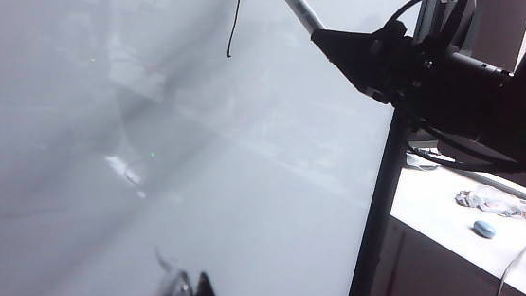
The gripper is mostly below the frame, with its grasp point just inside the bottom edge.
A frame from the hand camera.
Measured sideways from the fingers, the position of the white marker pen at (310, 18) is eight centimetres to the right.
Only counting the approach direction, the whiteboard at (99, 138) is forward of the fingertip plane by twenty-eight centimetres.
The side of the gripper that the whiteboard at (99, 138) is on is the left.
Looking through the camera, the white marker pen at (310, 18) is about forty-one centimetres away.
